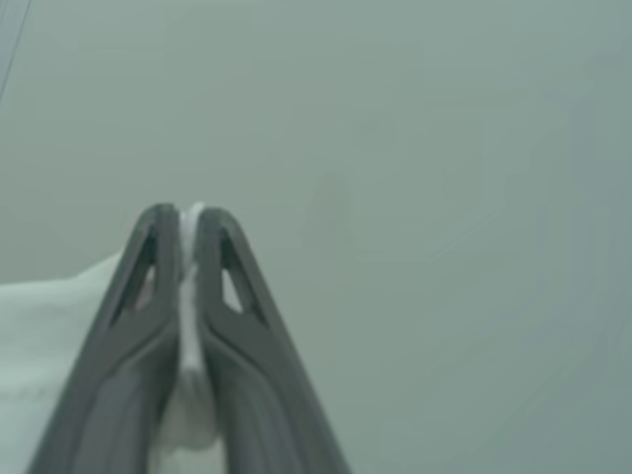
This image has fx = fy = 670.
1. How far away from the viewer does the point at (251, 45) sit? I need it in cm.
Roughly 52.5 centimeters
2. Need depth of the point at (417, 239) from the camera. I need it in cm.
Roughly 56.9 centimeters
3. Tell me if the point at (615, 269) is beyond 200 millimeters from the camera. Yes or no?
Yes
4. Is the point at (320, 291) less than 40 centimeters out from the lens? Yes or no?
No
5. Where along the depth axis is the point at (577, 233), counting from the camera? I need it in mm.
Roughly 599 millimeters
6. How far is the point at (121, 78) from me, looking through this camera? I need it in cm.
Roughly 50.2 centimeters
